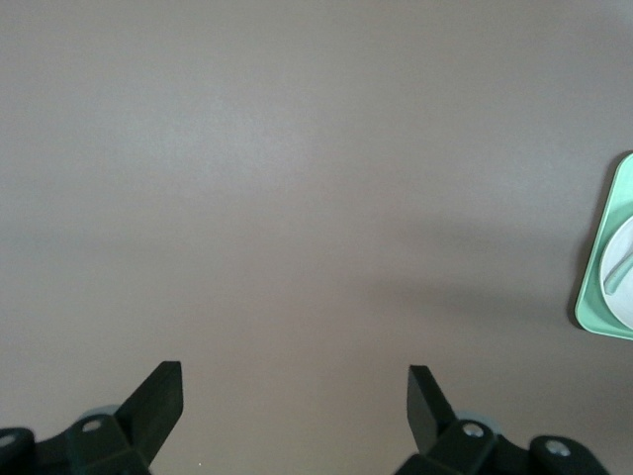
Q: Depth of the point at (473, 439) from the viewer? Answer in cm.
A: 10.2 cm
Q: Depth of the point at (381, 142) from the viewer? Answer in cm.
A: 54.5 cm
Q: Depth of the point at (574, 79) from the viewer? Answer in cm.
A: 51.6 cm
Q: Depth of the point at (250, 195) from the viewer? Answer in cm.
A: 56.8 cm
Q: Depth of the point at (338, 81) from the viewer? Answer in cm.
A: 53.6 cm
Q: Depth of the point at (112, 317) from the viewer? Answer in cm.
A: 61.2 cm
